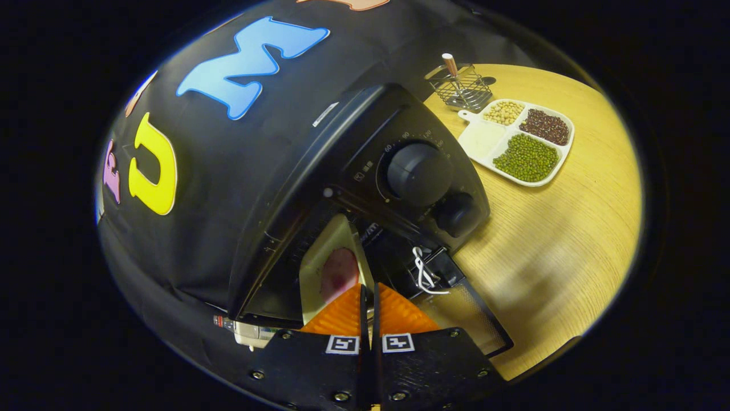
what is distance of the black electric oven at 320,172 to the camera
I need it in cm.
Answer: In camera coordinates, the black electric oven at 320,172 has a depth of 8.7 cm.
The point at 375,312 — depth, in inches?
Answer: The point at 375,312 has a depth from the camera of 3.7 in.
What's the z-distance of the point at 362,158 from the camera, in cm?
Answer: Along the camera's viewing axis, the point at 362,158 is 8.8 cm out.
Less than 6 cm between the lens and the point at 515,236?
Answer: No
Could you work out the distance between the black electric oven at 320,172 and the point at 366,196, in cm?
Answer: The direct distance between the black electric oven at 320,172 and the point at 366,196 works out to 3.0 cm.
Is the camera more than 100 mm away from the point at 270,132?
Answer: Yes
